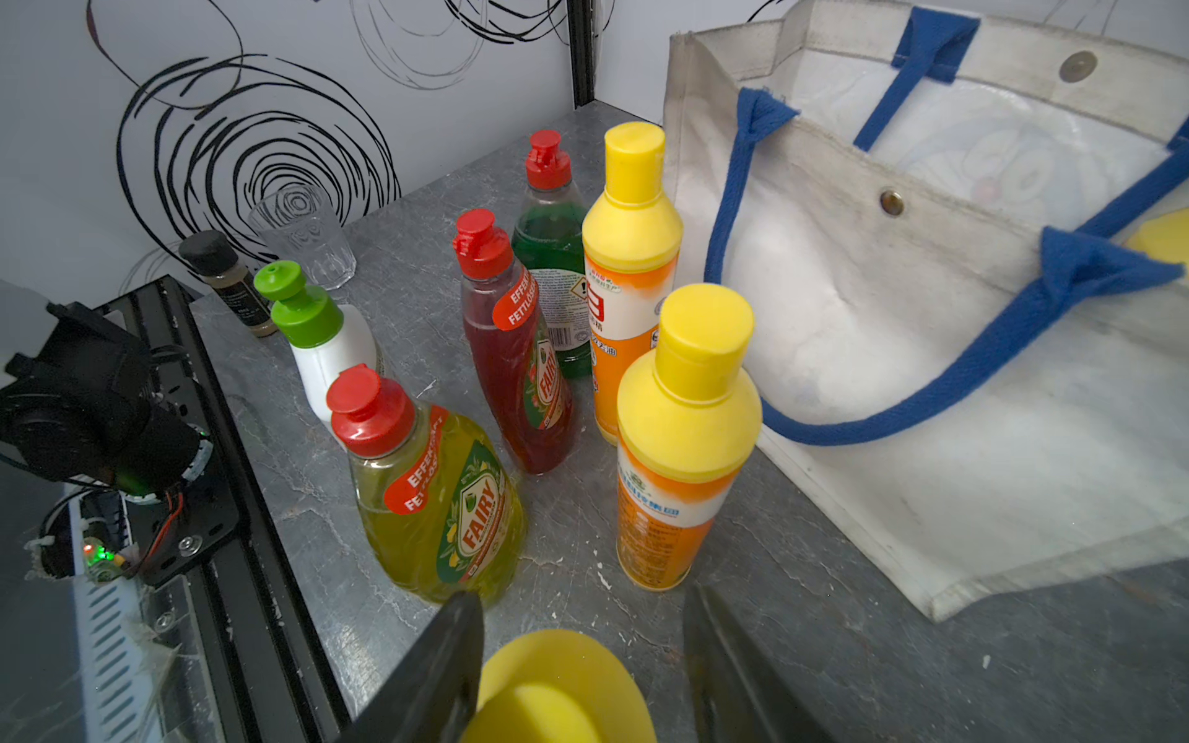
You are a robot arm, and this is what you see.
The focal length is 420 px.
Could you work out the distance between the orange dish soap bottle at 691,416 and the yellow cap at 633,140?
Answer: 122mm
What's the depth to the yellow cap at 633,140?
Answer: 187mm
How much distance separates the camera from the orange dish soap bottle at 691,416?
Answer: 136mm
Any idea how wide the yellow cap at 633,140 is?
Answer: 26mm
